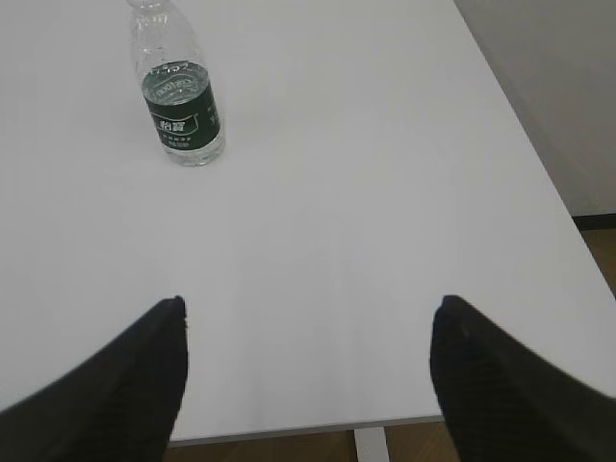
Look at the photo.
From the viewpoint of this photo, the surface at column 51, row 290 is 14.5 in away.
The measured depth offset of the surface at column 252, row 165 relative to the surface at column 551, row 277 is 2.7 in.
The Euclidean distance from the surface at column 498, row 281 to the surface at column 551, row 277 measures 1.7 in.
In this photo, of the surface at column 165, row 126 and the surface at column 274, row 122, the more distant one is the surface at column 274, row 122.
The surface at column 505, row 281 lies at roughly 14.9 in from the camera.
